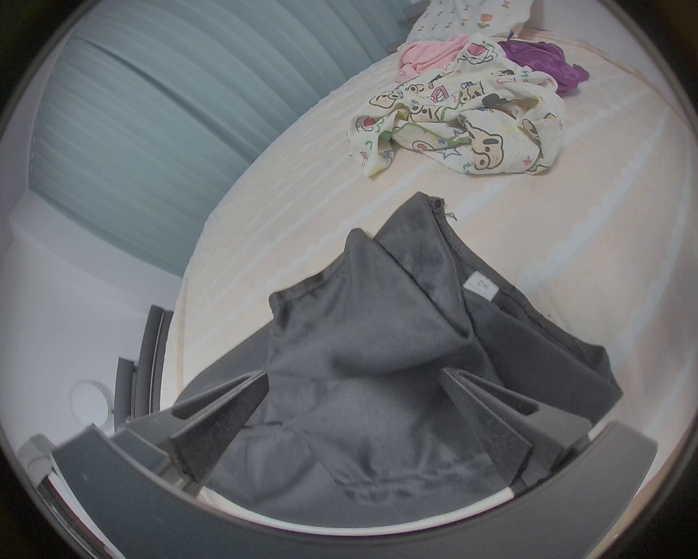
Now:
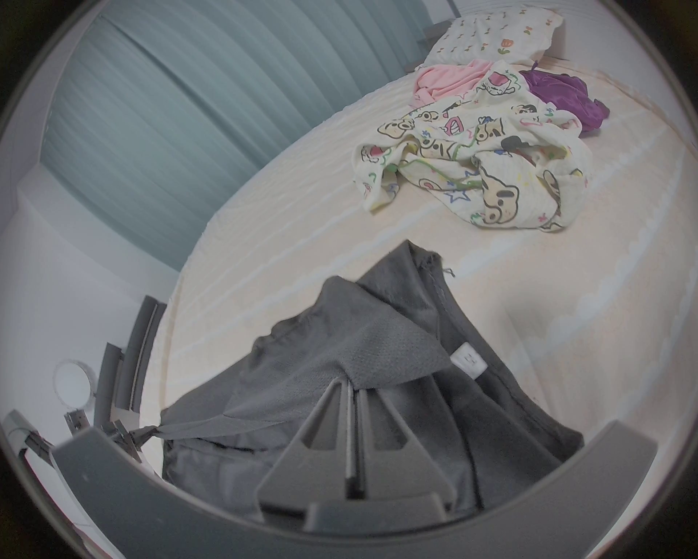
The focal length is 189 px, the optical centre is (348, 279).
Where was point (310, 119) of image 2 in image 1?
[297, 110]
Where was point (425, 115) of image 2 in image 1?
[412, 88]
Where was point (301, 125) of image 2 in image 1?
[290, 116]
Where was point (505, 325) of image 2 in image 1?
[508, 253]
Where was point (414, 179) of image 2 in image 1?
[407, 143]
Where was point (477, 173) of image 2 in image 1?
[464, 130]
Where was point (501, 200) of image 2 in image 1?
[487, 147]
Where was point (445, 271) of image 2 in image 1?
[448, 215]
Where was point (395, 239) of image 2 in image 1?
[397, 197]
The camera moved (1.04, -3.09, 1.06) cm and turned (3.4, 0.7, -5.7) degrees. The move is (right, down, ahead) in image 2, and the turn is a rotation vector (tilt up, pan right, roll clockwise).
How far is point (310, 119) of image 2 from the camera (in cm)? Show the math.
Same point in image 1: (297, 110)
Lens distortion: too large to triangulate
Estimated depth ≈ 102.8 cm
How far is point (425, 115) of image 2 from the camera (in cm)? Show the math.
Same point in image 1: (412, 88)
Lens distortion: too large to triangulate
Estimated depth ≈ 23.3 cm
